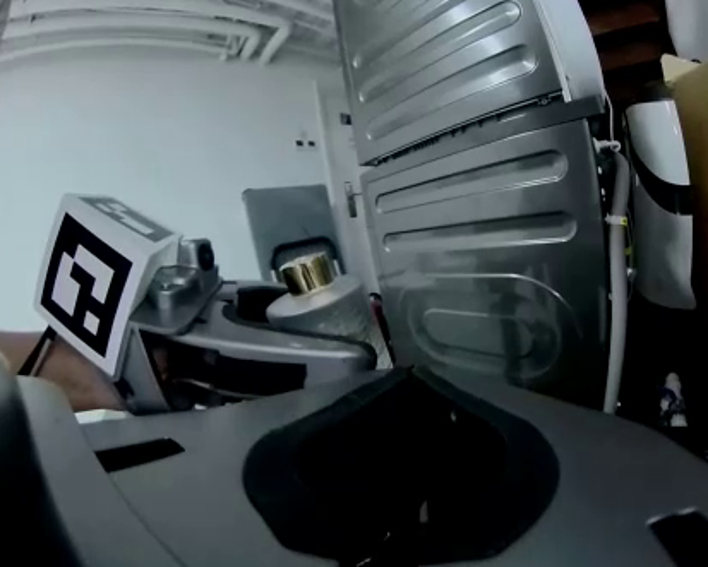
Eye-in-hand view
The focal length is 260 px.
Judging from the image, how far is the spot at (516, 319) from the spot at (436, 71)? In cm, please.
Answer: 47.2
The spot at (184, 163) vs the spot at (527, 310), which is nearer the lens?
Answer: spot at (527, 310)
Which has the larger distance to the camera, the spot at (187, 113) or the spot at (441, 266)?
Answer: spot at (187, 113)
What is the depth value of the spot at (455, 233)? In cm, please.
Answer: 43.7
